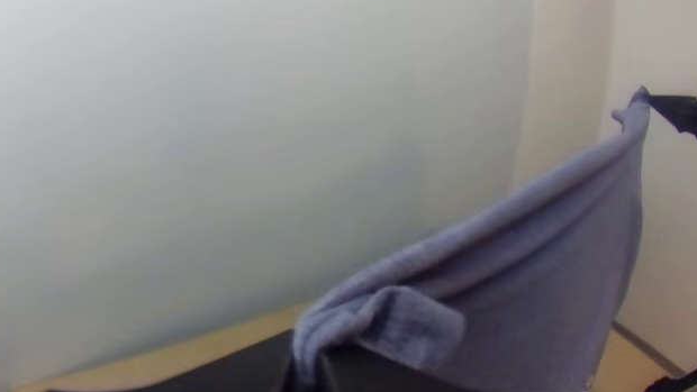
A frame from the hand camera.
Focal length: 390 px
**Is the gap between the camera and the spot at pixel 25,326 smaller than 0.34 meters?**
nope

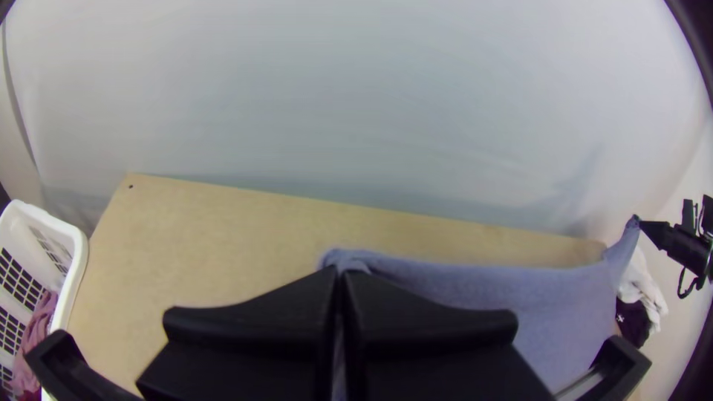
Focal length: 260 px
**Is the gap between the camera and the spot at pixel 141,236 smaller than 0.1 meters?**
nope

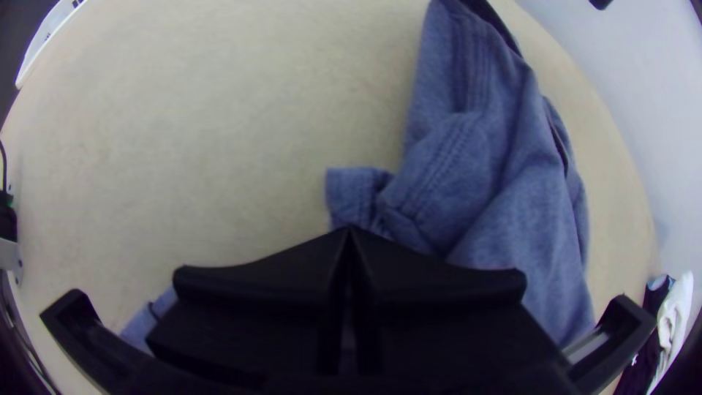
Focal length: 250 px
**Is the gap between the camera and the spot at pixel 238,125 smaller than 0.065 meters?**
nope

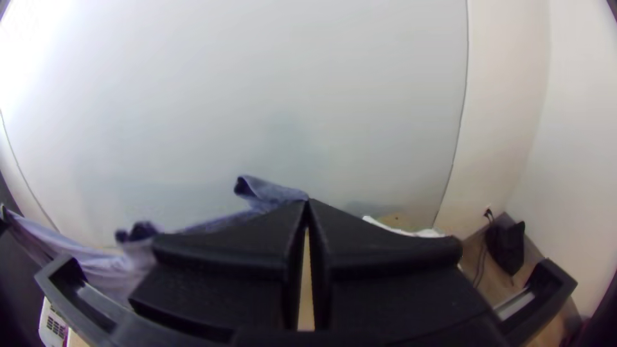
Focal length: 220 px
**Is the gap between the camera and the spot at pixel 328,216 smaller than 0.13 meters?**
yep

